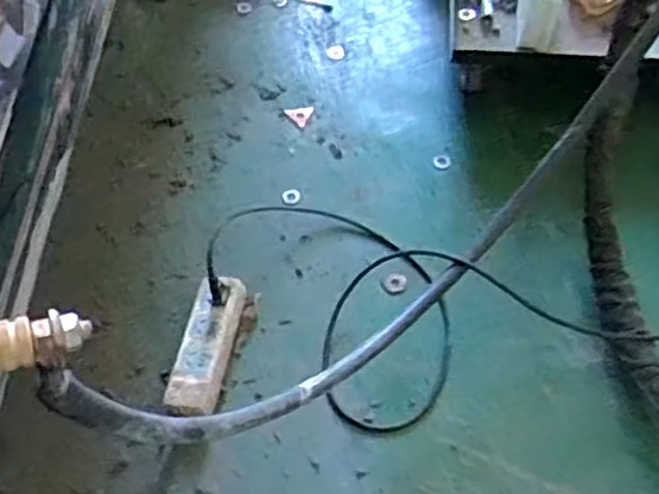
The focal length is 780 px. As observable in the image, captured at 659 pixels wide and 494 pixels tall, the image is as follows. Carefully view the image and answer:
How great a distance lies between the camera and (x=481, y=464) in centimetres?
86.6

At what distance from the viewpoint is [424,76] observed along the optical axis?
1209 millimetres

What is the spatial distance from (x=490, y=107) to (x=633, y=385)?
46.1cm

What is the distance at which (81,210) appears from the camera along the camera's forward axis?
1.054m

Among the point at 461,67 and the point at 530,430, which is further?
the point at 461,67

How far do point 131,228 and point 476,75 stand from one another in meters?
0.545

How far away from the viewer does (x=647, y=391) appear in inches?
34.50

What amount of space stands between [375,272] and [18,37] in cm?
65.4

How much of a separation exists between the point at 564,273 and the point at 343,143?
0.361 m

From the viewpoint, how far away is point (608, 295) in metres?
0.948

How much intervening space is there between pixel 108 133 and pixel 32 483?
0.500 m

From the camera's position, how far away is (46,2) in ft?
1.431

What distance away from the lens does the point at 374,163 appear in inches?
43.66

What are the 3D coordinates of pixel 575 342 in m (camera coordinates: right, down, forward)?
(0.289, 0.112, 0.920)

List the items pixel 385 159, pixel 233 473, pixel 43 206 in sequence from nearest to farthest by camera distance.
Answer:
1. pixel 43 206
2. pixel 233 473
3. pixel 385 159

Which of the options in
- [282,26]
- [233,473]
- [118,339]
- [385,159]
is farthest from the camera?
[282,26]

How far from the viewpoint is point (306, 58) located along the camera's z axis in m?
1.218

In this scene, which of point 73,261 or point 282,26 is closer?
point 73,261

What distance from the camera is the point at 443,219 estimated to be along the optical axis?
1056 mm

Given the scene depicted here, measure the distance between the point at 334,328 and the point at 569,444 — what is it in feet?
0.984

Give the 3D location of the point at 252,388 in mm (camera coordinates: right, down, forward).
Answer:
(-92, 169, 925)

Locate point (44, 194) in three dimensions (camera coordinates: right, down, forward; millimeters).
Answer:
(-169, -31, 457)

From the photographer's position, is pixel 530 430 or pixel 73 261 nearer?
pixel 530 430
